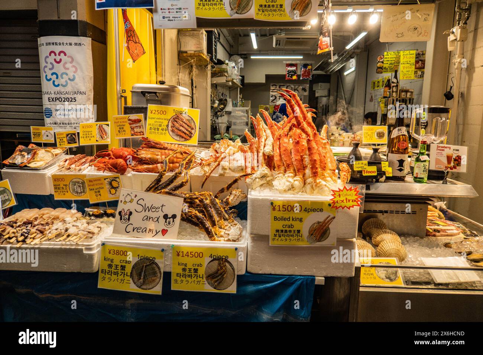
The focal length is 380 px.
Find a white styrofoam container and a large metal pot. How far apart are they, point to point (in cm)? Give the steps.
White styrofoam container: pixel (182, 243), depth ≈ 157.9 cm
Large metal pot: pixel (159, 95), depth ≈ 283.0 cm
Gap in the image plane ≈ 94.4 cm
Depth gap = 283.0 − 157.9 = 125.1 cm
Straight-line distance = √(gap in the image plane² + depth gap²) = √(94.4² + 125.1²) = 156.7 cm
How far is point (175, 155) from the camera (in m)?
2.127
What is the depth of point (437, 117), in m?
2.189
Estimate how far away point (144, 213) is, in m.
1.612
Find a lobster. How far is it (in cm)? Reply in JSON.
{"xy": [111, 165], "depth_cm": 203.1}
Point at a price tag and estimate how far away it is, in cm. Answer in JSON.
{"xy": [148, 215], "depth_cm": 161.3}
